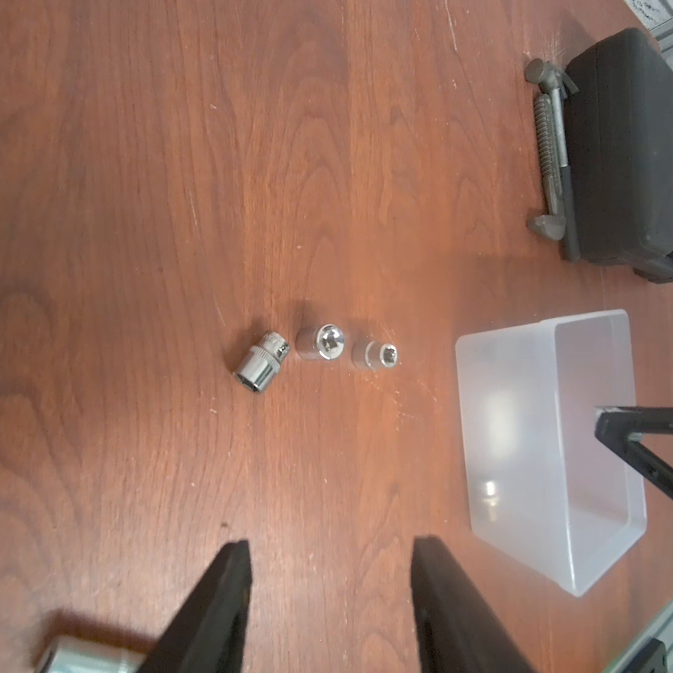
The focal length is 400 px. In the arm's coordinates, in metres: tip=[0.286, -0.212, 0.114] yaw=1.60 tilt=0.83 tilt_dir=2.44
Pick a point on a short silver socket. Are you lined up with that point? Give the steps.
Short silver socket: pixel (373, 356)
Going straight down, the gripper lands at: (198, 467)
Error right in the image: about 0.088 m
Error up in the image: about 0.046 m
Image right, in the arm's axes = (cos(yaw), sin(yaw)) = (cos(1.60), sin(1.60)) = (-0.029, 1.000)
Image up, in the arm's axes = (-sin(yaw), cos(yaw)) = (-1.000, -0.029)
Move = error right * image right + error up * image up = 0.088 * (-0.029, 1.000) + 0.046 * (-1.000, -0.029) = (-0.049, 0.087) m
Goal = tip + move = (0.286, -0.212) + (-0.049, 0.087) = (0.237, -0.125) m
Distance to move = sqrt((-0.049)^2 + 0.087^2) = 0.100 m
Lined up (within 0.02 m)? 0.100 >= 0.02, so no
